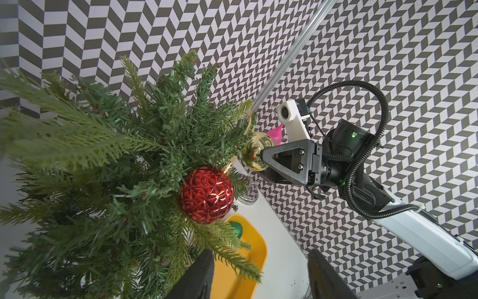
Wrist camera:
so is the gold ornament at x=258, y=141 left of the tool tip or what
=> No
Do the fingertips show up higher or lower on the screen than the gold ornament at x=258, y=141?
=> Lower
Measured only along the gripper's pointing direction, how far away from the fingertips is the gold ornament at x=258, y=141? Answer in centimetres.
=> ~17.3cm
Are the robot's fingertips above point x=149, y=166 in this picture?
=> No
